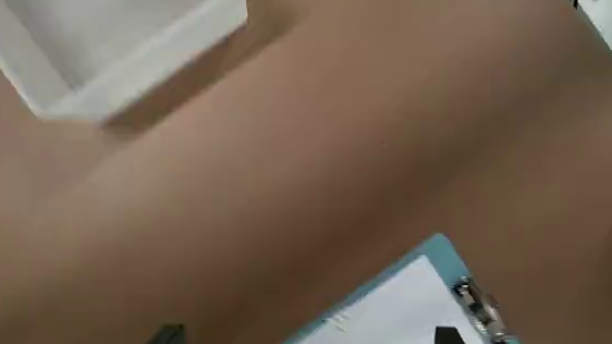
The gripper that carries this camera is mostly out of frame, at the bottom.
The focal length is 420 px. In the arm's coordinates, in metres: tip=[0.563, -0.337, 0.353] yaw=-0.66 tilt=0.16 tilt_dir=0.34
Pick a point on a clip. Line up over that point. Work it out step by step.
Clip: at (479, 312)
Where the gripper would land: (308, 240)
Offset right in the image ≈ 0.208 m
Offset up in the image ≈ -0.092 m
Image right, in the arm's axes = (cos(yaw), sin(yaw)) = (cos(-0.66), sin(-0.66)) = (0.790, -0.613)
Image up, in the arm's axes = (-sin(yaw), cos(yaw)) = (0.613, 0.790)
Move = offset right × image right + offset up × image up = 0.208 × (0.790, -0.613) + (-0.092) × (0.613, 0.790) = (0.108, -0.200) m
New position = tip + move = (0.563, -0.337) + (0.108, -0.200) = (0.671, -0.537) m
Length of the move = √(0.108² + (-0.200)²) = 0.227 m
Lined up already (within 0.02 m)? 0.227 ≥ 0.02, so no
